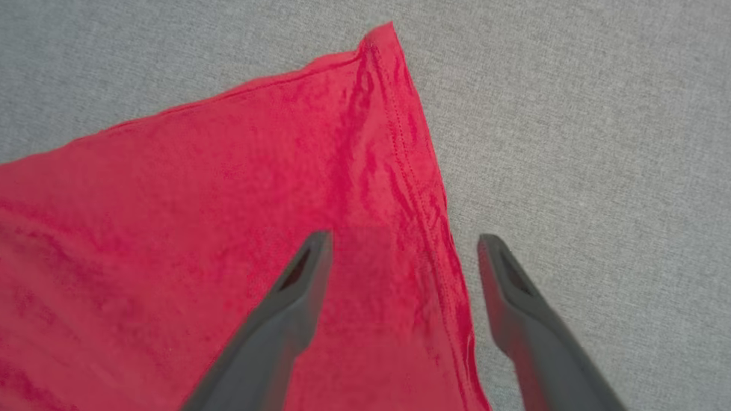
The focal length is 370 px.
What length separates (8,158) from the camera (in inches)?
8.61

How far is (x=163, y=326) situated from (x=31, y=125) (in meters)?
0.141

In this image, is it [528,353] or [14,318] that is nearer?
[528,353]

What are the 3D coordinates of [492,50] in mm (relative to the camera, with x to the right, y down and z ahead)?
(75, -91, 210)

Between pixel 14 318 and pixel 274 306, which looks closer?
pixel 274 306

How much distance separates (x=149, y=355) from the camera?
0.673ft

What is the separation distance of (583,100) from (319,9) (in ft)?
0.535

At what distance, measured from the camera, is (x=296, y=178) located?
0.683ft

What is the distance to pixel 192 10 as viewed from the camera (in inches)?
8.56

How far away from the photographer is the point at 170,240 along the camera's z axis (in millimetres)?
212

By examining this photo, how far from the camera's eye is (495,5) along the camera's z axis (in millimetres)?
213

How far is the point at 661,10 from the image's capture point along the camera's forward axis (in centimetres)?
21.1

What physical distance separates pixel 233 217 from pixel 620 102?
0.767ft

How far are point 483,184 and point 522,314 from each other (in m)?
0.136

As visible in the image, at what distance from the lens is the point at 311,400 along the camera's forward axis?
7.88 inches

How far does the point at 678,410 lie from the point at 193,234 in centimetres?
29.6

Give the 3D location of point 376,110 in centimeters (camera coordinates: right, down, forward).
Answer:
(0.6, -5.2, 20.2)

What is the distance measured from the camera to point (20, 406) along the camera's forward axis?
0.208 m

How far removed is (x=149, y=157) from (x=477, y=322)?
0.206 meters

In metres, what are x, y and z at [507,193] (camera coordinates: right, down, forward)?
(0.080, -0.006, 0.202)

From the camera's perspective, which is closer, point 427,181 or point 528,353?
point 528,353
